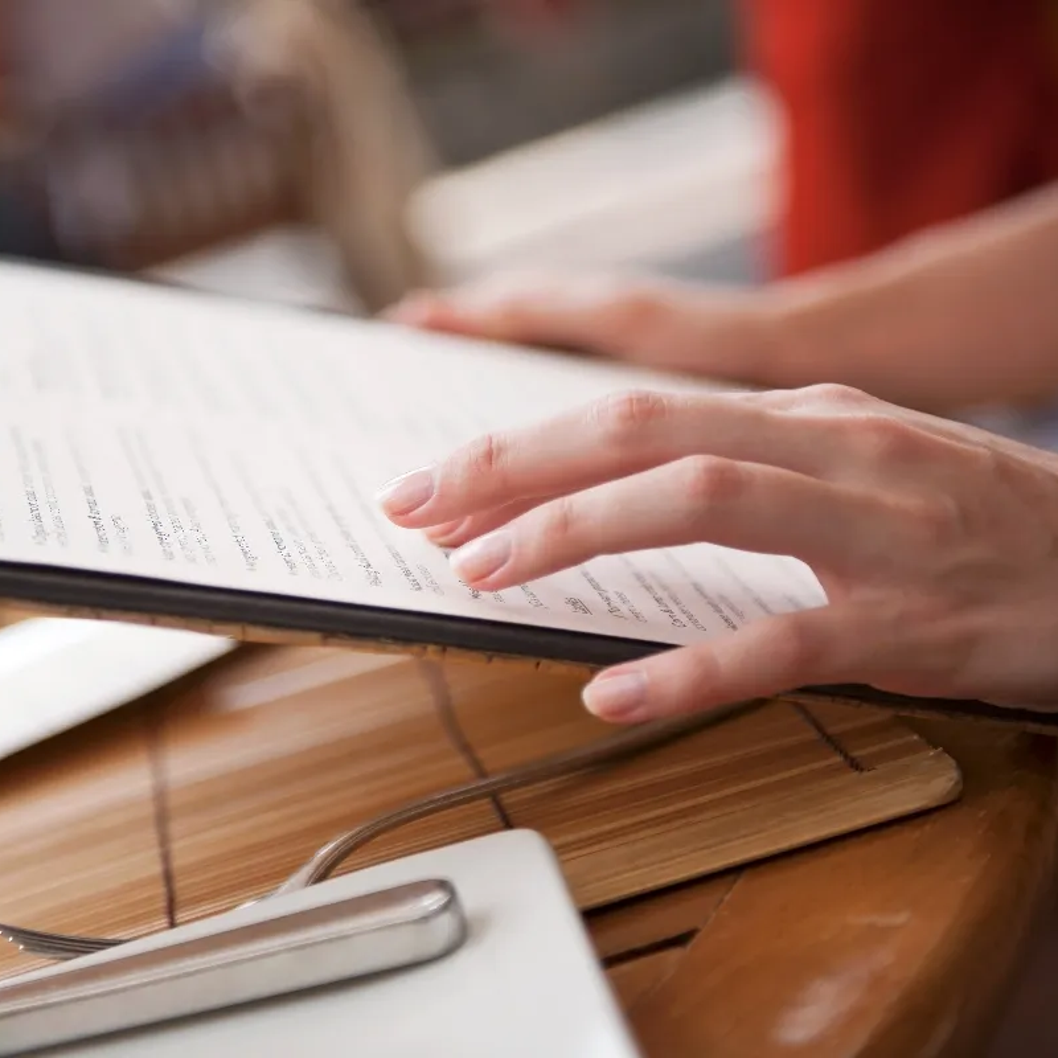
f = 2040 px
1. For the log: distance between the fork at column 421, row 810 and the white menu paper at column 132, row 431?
10.5cm
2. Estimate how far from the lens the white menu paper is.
44.4cm
